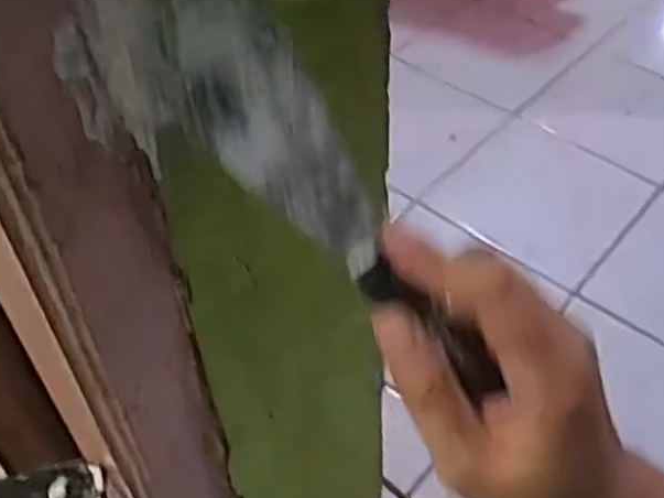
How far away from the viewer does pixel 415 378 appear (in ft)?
0.94

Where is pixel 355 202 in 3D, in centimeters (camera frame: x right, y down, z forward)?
(0.9, -1.7, 28.6)

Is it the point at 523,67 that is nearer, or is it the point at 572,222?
the point at 572,222

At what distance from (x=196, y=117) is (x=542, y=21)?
1691 mm

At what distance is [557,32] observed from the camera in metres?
1.74

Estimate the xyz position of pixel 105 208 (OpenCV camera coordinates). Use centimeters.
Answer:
(-8.5, -1.5, 30.7)

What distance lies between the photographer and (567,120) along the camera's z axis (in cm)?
148.0

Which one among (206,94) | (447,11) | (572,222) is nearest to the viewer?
(206,94)

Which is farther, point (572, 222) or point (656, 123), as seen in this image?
point (656, 123)

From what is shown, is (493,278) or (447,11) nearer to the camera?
(493,278)

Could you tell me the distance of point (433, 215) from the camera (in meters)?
1.25

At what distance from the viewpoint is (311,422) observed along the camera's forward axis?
0.53 meters

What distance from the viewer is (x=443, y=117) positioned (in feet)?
5.03

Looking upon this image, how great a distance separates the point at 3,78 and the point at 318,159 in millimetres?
101

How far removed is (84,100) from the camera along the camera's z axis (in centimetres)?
27.4

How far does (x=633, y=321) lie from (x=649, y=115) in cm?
52.3

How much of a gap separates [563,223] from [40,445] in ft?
2.85

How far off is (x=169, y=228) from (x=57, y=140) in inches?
2.72

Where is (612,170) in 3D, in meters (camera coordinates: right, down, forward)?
(0.454, -0.127, 1.218)

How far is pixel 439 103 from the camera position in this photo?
156.8 cm

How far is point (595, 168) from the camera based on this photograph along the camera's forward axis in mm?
1206

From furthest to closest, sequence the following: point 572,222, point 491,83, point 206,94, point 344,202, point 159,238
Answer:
point 491,83 > point 572,222 > point 159,238 > point 344,202 > point 206,94

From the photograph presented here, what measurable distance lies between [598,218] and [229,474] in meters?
0.85
